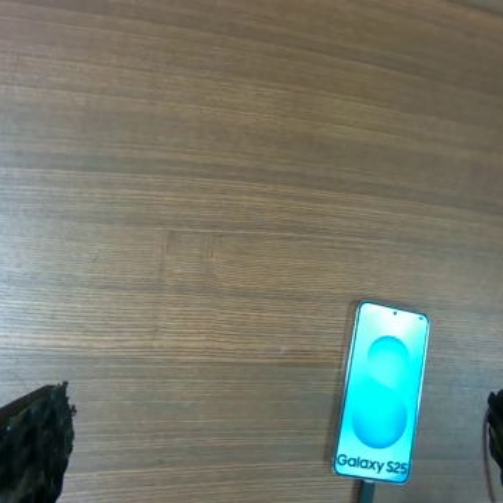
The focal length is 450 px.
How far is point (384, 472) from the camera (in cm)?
37.8
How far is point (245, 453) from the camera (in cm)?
36.1
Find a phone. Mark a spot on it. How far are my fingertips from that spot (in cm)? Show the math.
Where the fingertips would meet: at (285, 412), depth ≈ 9.5 cm
Phone: at (390, 337), depth ≈ 40.1 cm
Ahead = object depth - fingertip depth = 40.1 - 9.5 = 30.6 cm
Right of the fingertips ≈ 9.0 cm
Down from the fingertips ≈ 4.1 cm
Distance = √(ahead² + right² + down²) = √(30.6² + 9.0² + 4.1²) = 32.2 cm
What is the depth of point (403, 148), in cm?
44.7
